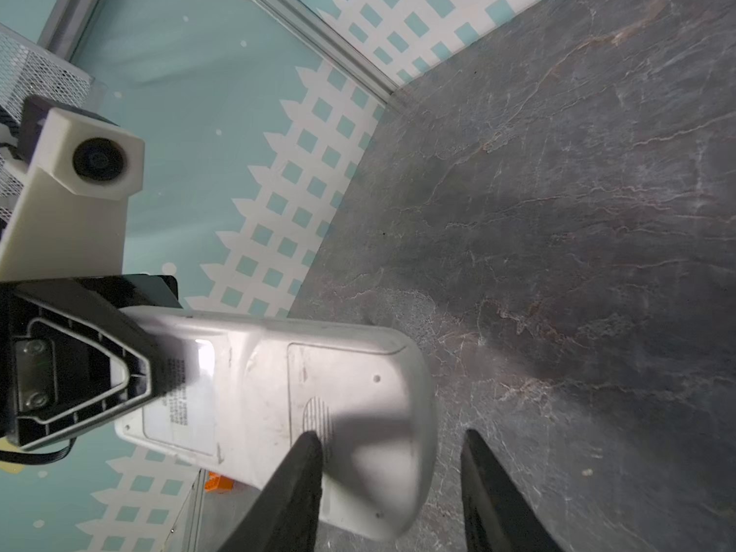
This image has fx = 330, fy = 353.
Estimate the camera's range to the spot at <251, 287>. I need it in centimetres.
63.1 centimetres
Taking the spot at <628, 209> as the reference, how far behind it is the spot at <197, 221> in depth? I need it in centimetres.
44.1 centimetres
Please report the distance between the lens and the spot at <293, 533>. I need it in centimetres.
7.6 centimetres
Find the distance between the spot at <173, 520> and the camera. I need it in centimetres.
68.3 centimetres
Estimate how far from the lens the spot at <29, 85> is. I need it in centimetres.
44.8 centimetres
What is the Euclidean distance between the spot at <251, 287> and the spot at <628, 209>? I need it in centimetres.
59.6 centimetres
